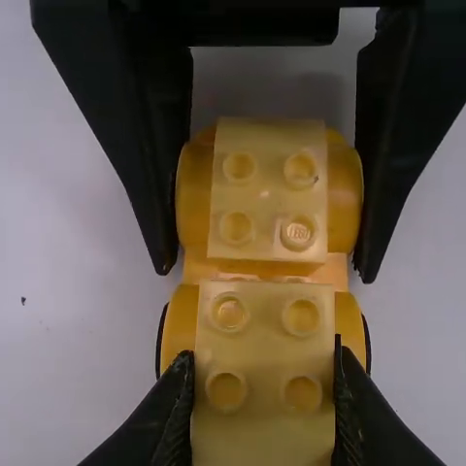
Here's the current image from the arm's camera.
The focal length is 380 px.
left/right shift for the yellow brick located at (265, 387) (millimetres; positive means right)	3
